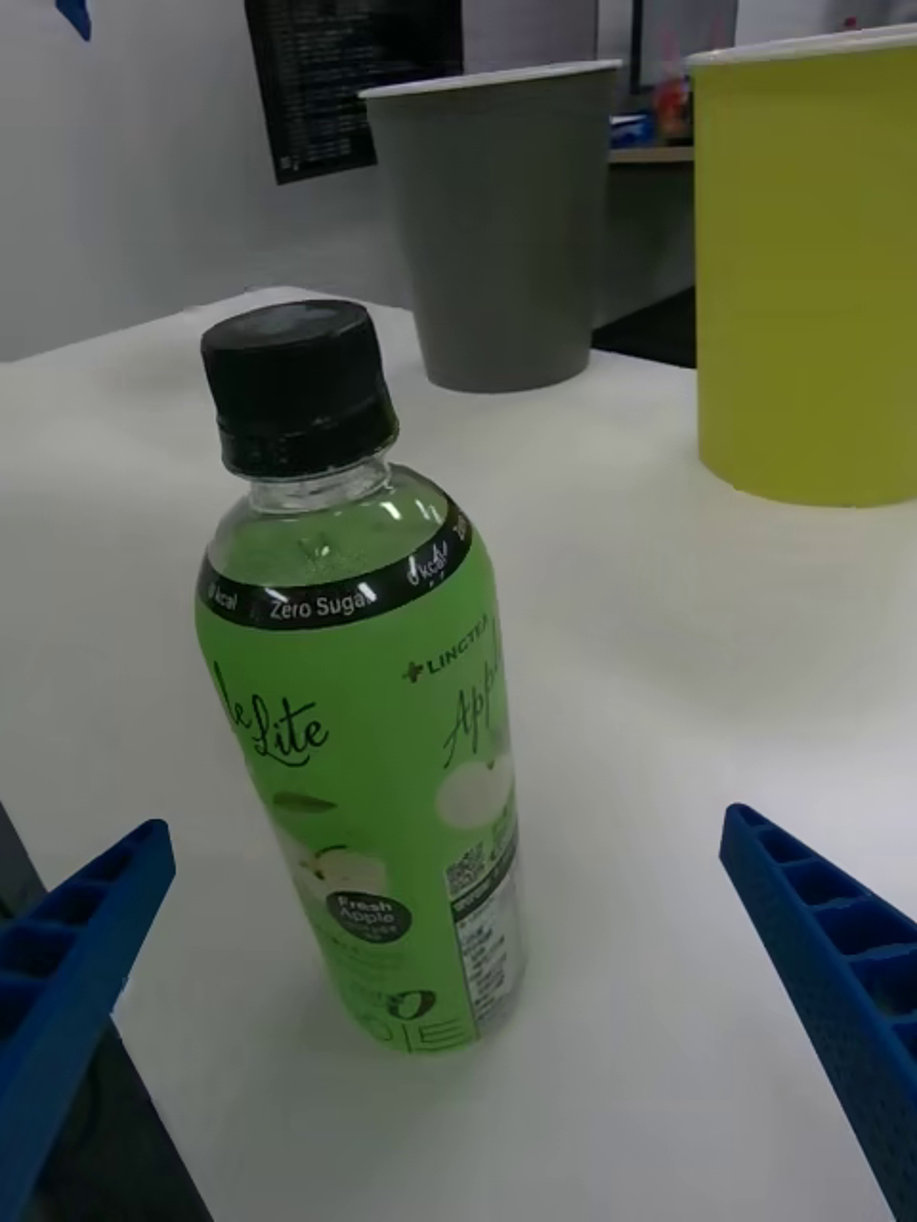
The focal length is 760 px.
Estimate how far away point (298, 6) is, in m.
1.46
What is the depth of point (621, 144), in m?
2.11
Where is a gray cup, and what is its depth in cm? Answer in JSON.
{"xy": [497, 210], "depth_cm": 55.9}
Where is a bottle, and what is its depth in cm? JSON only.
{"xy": [352, 638], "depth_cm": 13.3}
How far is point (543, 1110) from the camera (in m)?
0.21
